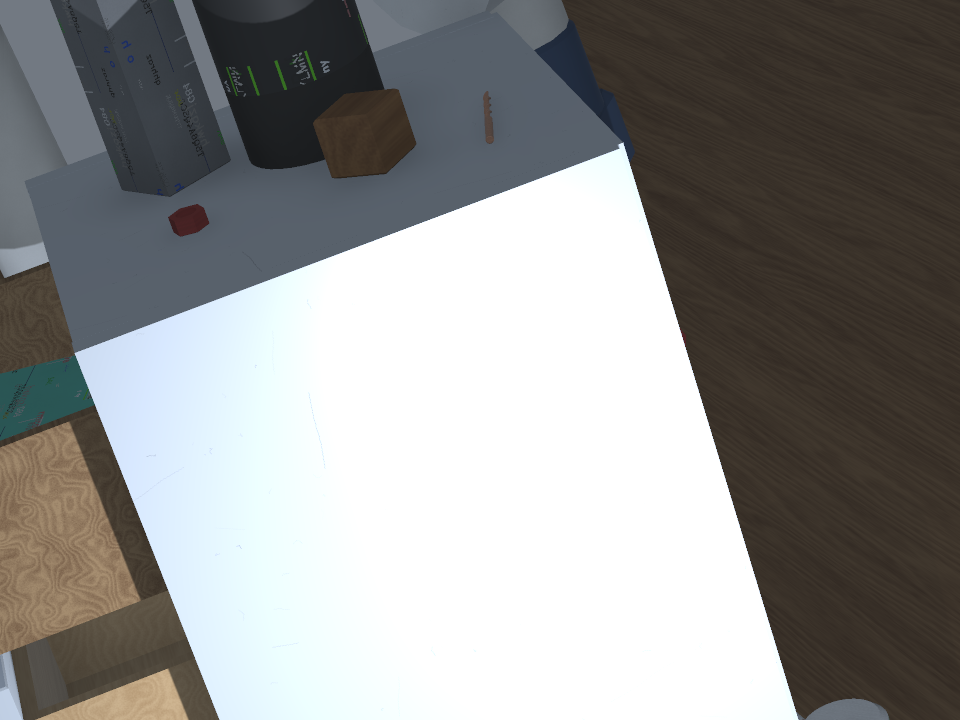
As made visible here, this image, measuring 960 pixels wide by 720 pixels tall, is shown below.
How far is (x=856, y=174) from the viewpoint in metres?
5.049

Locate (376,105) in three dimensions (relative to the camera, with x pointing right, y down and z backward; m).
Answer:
(-0.049, -0.121, -1.436)

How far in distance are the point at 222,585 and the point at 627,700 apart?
213 millimetres

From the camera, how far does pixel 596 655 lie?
4.802 feet

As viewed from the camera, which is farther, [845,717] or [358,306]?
[845,717]

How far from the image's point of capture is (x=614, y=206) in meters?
1.386

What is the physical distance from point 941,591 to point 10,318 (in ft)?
7.692

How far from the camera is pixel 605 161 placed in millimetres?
1377

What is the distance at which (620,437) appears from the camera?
4.680 ft

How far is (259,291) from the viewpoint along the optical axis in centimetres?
136.1

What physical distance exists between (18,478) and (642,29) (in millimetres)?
4749

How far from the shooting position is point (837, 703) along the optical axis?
171.2 centimetres

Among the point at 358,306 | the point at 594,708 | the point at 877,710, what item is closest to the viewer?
the point at 358,306

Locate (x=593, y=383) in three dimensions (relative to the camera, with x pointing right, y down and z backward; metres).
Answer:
(0.053, 0.011, -1.414)

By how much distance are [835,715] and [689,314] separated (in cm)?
305.7

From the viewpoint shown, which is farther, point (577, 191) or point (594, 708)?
point (594, 708)

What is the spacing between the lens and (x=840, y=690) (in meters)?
3.629
